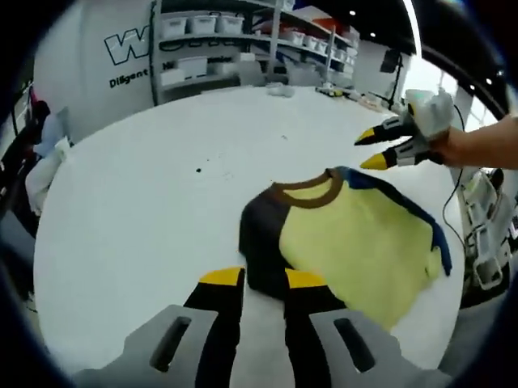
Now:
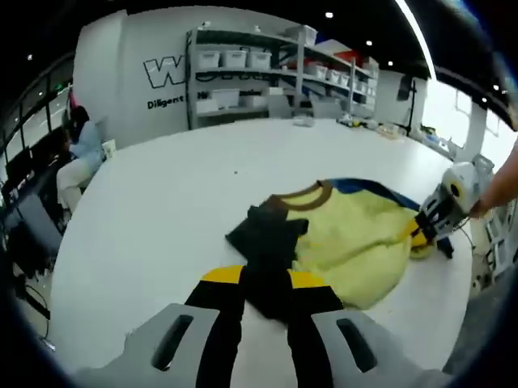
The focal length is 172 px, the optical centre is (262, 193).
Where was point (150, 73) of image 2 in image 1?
[111, 50]
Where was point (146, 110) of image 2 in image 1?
[108, 89]
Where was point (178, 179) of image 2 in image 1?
[128, 186]
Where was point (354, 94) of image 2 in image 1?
[332, 62]
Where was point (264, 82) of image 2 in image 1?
[235, 47]
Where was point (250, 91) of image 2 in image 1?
[220, 58]
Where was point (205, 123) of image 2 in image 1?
[171, 96]
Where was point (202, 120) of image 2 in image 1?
[168, 93]
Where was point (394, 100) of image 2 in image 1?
[376, 72]
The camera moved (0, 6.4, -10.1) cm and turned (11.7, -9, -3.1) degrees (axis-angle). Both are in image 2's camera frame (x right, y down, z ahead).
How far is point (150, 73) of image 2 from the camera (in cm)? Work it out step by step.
In image 1: (111, 50)
Lens distortion: too large to triangulate
Depth by eye ≈ 151.4 cm
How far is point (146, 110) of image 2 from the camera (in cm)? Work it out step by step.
In image 1: (108, 89)
Lens distortion: too large to triangulate
Depth by eye ≈ 174.8 cm
